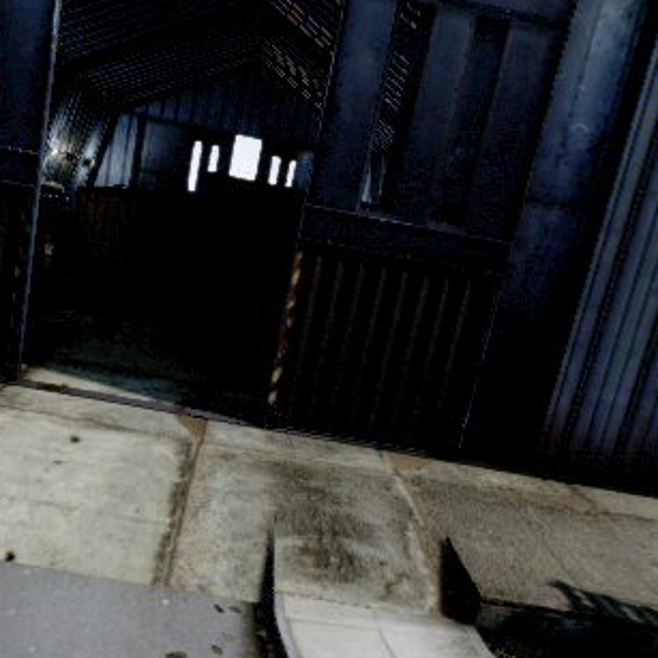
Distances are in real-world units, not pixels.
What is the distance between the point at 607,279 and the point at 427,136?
17.0 feet

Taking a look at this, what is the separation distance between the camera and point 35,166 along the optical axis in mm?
14163

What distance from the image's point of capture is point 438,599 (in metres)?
10.5

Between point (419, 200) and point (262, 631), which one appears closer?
point (262, 631)

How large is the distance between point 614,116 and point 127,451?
12.2 meters

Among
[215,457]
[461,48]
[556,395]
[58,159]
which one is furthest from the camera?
[58,159]

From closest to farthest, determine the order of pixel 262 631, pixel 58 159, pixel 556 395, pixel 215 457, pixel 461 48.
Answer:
pixel 262 631
pixel 215 457
pixel 461 48
pixel 556 395
pixel 58 159

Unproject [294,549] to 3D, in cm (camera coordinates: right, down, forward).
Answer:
(-57, 353, 1073)

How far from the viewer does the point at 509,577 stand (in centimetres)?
1088

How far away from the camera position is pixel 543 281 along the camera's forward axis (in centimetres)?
1588

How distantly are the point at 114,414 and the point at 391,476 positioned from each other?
5.99 m

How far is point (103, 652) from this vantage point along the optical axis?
25.9 ft

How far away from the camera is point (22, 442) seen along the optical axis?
11742 mm

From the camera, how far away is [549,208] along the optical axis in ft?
51.2

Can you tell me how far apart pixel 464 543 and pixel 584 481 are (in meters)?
6.16

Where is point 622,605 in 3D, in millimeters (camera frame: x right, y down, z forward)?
(4448, 4268, 10830)

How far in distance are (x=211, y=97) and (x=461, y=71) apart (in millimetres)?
48229

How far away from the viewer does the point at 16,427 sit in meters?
12.4

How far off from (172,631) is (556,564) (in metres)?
6.60

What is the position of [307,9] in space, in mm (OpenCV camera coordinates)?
(-1300, -16757, 37181)

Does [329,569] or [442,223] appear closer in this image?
[329,569]

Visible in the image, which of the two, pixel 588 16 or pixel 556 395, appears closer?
pixel 588 16

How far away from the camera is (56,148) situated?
47.1m
